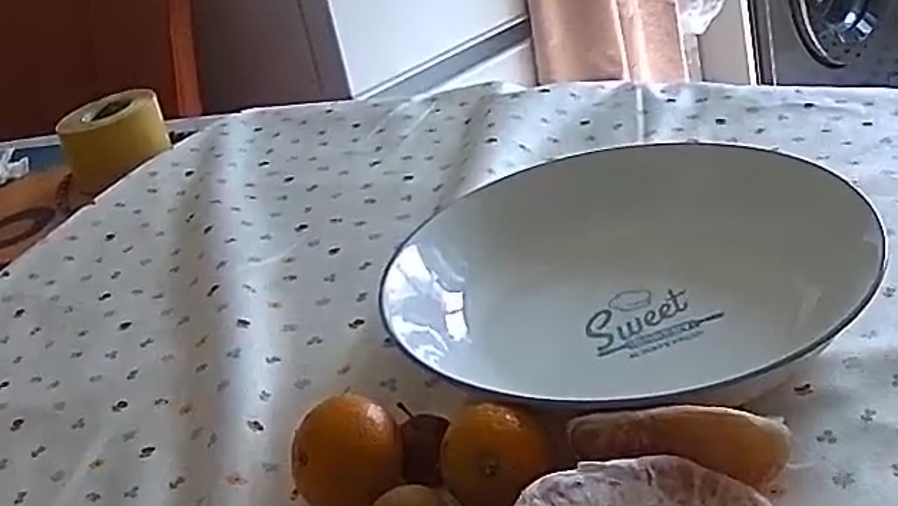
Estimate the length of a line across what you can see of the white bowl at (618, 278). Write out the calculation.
True size ≈ 20.3 cm
Opposite edges: (381, 289), (883, 263)
Size in pixels = √((883 - 381)² + (289 - 263)²) = 503 px
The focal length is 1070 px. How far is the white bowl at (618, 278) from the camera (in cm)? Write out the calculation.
Distance = focal length × true size / size in pixels = 1070 × 20.3 / 503 = 43.2 cm
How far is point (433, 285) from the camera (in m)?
0.46
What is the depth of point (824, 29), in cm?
197.4
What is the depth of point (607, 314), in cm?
45.4
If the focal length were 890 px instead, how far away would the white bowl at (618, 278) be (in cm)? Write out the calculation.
Distance = focal length × true size / size in pixels = 890 × 20.3 / 503 = 35.9 cm
